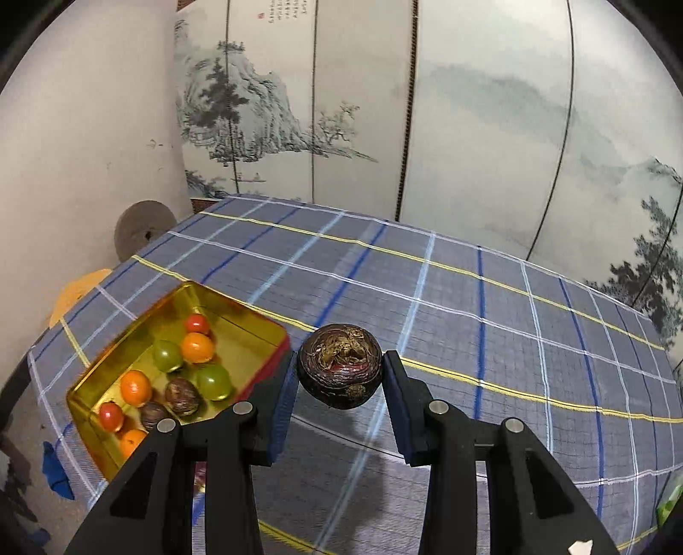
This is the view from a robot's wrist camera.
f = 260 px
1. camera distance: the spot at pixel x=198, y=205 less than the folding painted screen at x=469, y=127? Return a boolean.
False
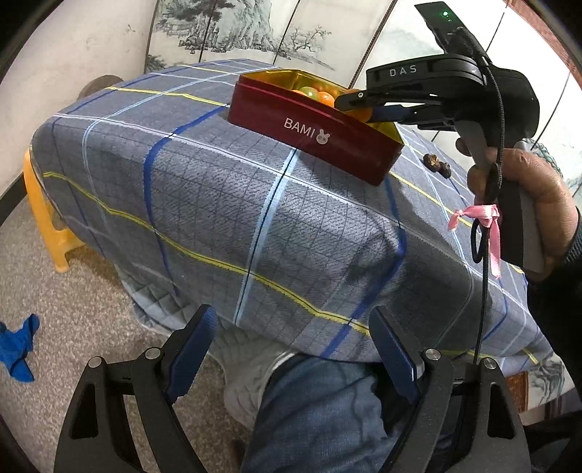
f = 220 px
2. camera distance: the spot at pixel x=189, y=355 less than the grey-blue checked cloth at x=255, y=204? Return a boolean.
True
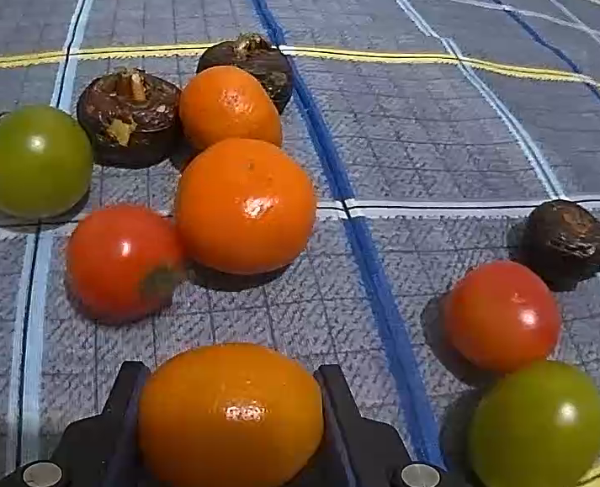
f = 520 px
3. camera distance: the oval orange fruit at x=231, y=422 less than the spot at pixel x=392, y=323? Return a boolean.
True
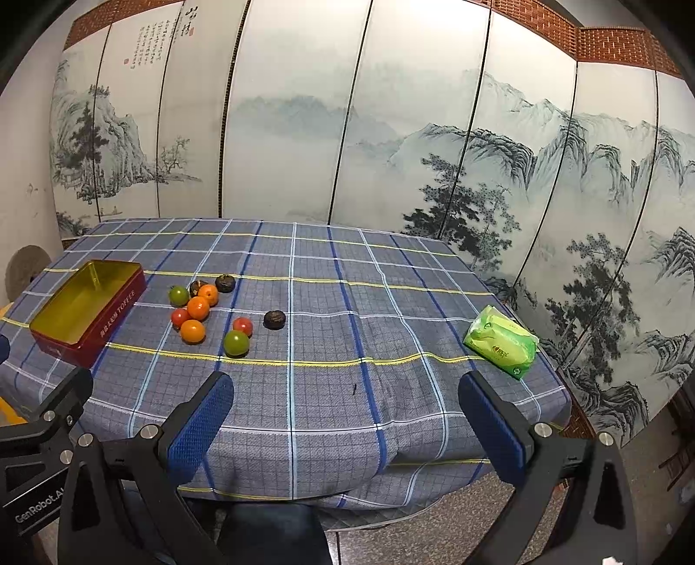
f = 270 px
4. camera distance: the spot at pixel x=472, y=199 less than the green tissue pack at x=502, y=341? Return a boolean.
False
